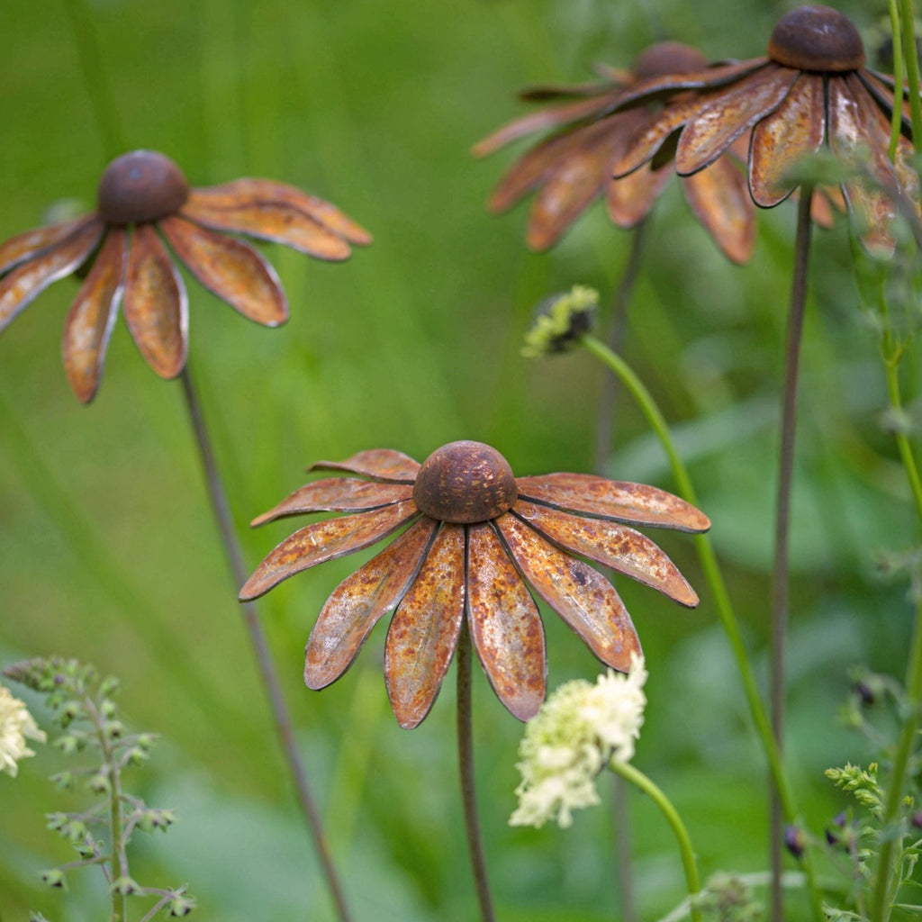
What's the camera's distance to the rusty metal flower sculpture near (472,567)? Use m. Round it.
0.51 m

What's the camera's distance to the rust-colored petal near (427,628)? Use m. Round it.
0.50 m

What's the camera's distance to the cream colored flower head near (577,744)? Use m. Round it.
0.48 m

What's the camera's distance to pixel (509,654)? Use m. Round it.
0.50 m

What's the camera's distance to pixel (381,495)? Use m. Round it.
0.55 m

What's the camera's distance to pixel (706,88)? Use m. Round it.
0.59 m

